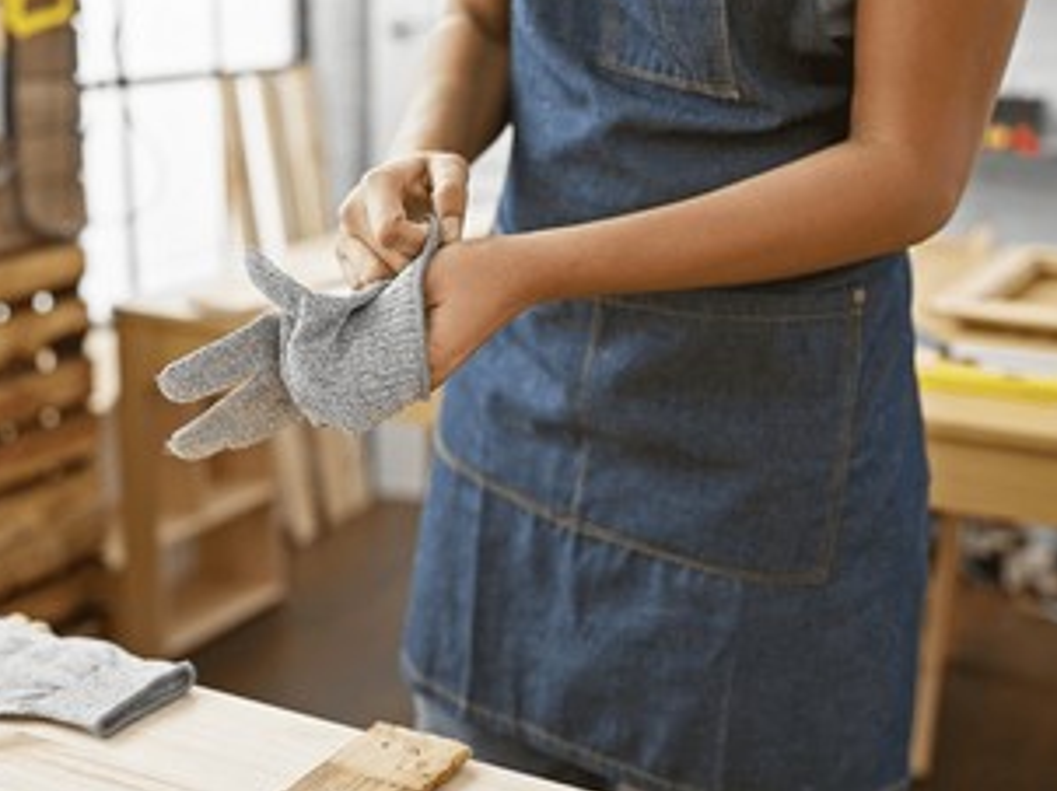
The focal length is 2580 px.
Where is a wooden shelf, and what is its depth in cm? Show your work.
Position in the image: (187, 502)
Edge pixels: (148, 299), (208, 638)
Size in pixels = √((208 − 148)² + (638 − 299)²) = 344 px
True size ≈ 52.4 cm
Distance = focal length × true size / size in pixels = 2580 × 52.4 / 344 = 393.0 cm
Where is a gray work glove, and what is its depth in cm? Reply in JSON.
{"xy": [33, 677], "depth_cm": 198.6}
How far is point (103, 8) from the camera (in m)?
4.004
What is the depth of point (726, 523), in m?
2.096
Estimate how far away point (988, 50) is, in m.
1.949
